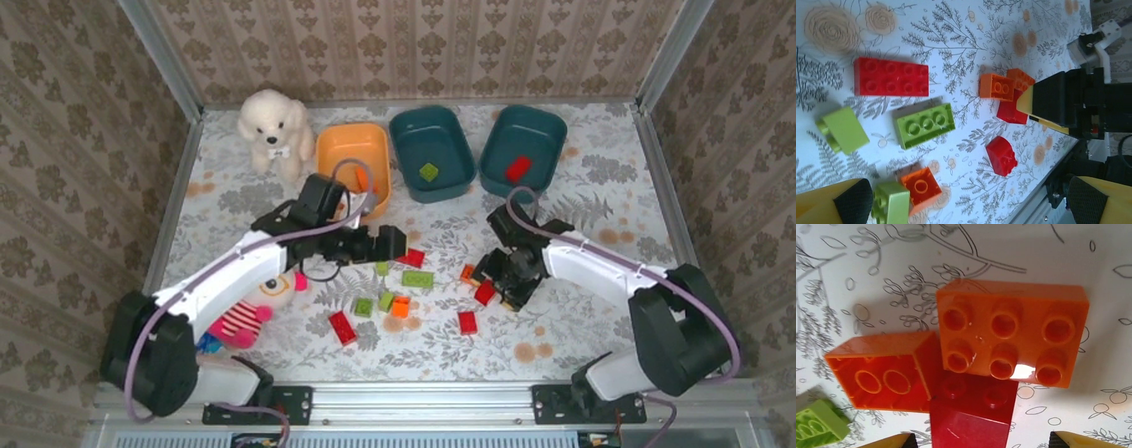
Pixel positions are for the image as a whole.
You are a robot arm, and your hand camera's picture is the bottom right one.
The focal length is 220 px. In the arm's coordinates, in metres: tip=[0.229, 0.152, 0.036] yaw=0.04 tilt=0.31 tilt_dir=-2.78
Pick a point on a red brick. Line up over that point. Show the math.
Red brick: pixel (970, 440)
Spot straight below the gripper: (983, 441)
Gap right in the image ≈ -0.005 m
Gap up in the image ≈ 0.003 m
Image right, in the arm's axes = (cos(yaw), sin(yaw)) = (cos(0.04), sin(0.04)) = (0.999, 0.040)
Image up, in the arm's axes = (-sin(yaw), cos(yaw)) = (-0.040, 0.999)
Move = gap right × image right + gap up × image up = -0.005 × (0.999, 0.040) + 0.003 × (-0.040, 0.999) = (-0.005, 0.003) m
Target = tip + move = (0.229, 0.152) + (-0.005, 0.003) = (0.224, 0.155) m
Length of the move = √((-0.005)² + 0.003²) = 0.006 m
Lined up to begin with (within 0.02 m)? 0.006 < 0.02, so yes
